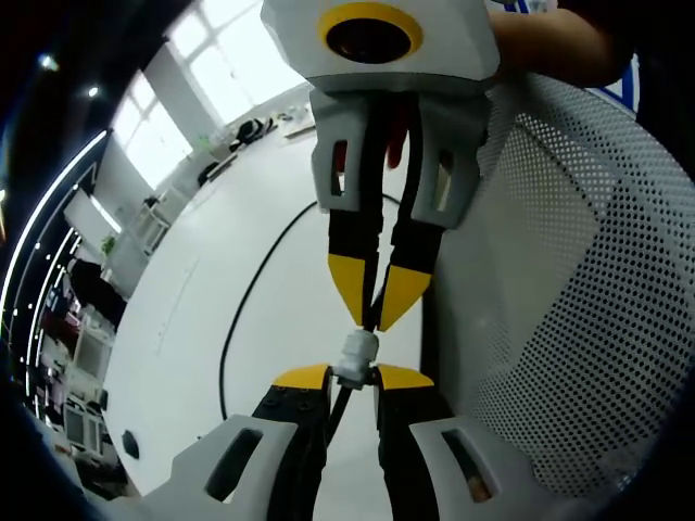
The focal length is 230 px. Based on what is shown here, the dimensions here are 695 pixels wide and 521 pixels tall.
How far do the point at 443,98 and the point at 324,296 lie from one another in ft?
0.88

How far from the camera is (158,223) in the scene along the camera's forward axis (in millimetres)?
2200

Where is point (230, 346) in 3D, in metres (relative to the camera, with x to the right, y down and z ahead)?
(-0.189, 0.133, 0.307)

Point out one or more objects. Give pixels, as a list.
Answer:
- white cable gland (356, 359)

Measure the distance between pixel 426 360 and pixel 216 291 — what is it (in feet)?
1.32

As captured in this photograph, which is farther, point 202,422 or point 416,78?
point 202,422

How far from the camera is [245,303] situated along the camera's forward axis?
353 millimetres

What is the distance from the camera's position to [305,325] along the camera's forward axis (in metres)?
0.29

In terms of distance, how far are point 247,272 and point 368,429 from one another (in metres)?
0.34

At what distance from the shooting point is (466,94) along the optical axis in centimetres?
6.5

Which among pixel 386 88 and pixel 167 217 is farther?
pixel 167 217

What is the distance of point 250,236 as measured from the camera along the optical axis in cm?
47.7

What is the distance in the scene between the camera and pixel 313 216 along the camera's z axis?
1.393 feet

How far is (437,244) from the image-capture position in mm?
94

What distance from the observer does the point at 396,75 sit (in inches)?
2.46

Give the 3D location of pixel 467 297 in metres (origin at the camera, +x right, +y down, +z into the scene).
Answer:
(0.126, 0.039, 0.225)

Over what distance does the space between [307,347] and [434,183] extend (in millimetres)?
241

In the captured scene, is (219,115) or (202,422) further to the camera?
(219,115)
